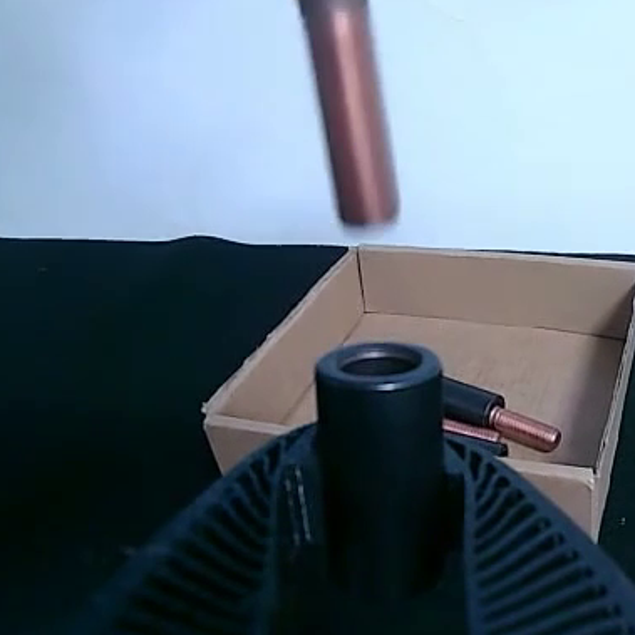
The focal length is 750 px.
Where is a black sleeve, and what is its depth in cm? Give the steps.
Location: (377, 433)
Endpoints: (380, 342), (380, 595)
Apparent span = 595 - 342 = 253 px
Real span: about 3.9 cm
Depth = focal length * real span / apparent span = 750 * 3.9 / 253 = 11.6 cm
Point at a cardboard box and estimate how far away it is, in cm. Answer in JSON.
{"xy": [453, 305], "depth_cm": 40.7}
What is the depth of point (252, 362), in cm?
33.7
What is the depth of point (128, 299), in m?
0.472
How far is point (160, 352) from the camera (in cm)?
41.6
